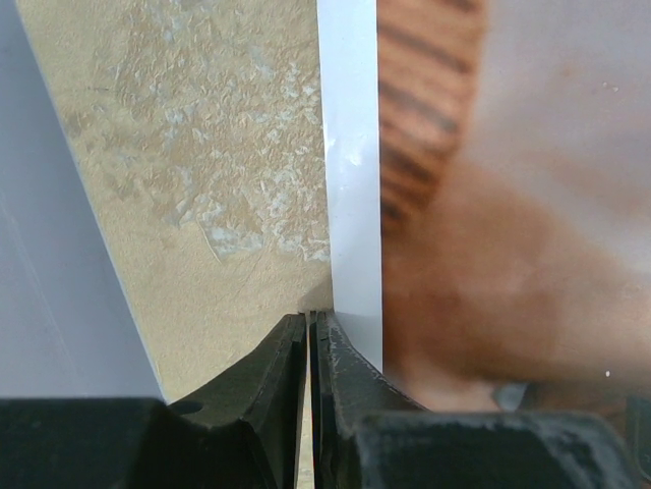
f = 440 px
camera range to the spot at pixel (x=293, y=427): 11.1 centimeters
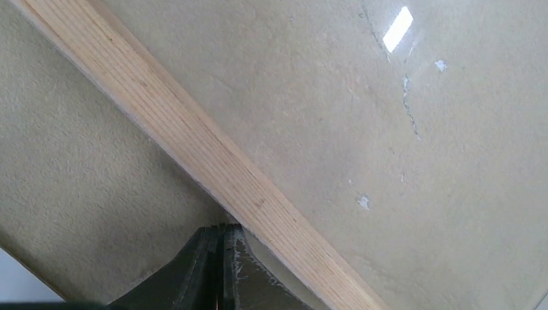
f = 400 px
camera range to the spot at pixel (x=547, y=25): 21.0 centimeters
